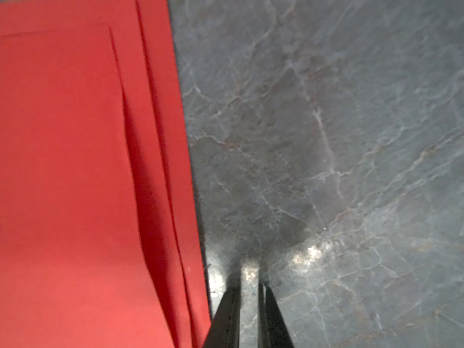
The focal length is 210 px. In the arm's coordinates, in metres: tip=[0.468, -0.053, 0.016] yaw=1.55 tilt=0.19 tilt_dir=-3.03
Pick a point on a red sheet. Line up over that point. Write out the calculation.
Red sheet: at (52, 305)
Going straight down, the gripper lands at: (246, 298)
Offset right in the image ≈ -0.090 m
Offset up in the image ≈ -0.004 m
Image right, in the arm's axes = (cos(yaw), sin(yaw)) = (cos(1.55), sin(1.55)) = (0.021, 1.000)
Image up, in the arm's axes = (-sin(yaw), cos(yaw)) = (-1.000, 0.021)
Move = offset right · image right + offset up · image up = -0.090 · (0.021, 1.000) + (-0.004) · (-1.000, 0.021) = (0.002, -0.090) m
Target = tip + move = (0.468, -0.053) + (0.002, -0.090) = (0.470, -0.143) m
Length of the move = √(0.002² + (-0.090)²) = 0.090 m
Lined up before moving (within 0.02 m)? 0.090 ≥ 0.02, so no
